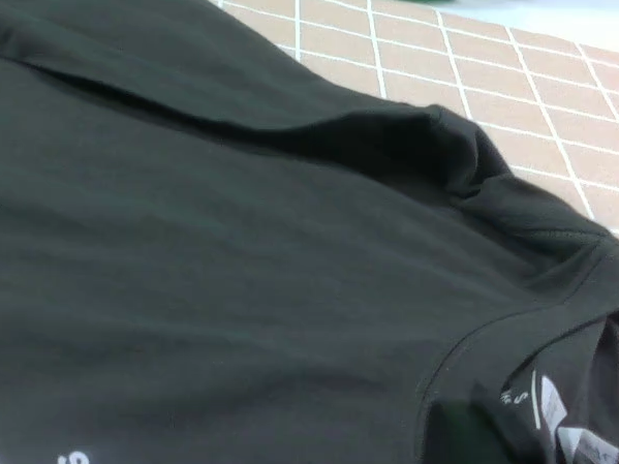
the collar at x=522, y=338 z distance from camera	37 centimetres
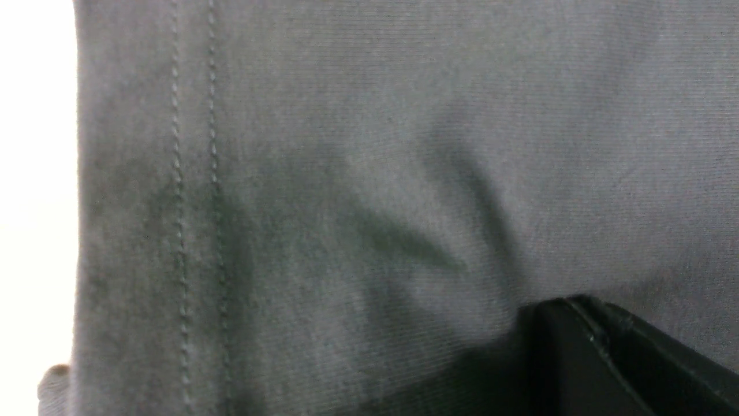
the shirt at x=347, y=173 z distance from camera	9 centimetres
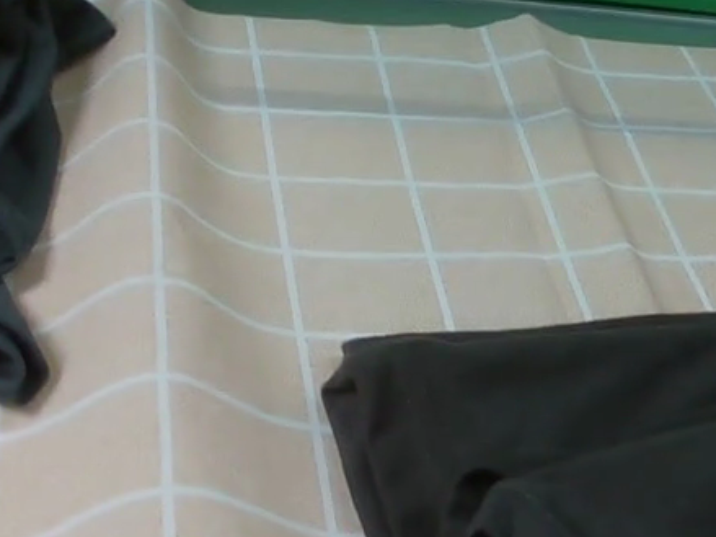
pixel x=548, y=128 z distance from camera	55 centimetres
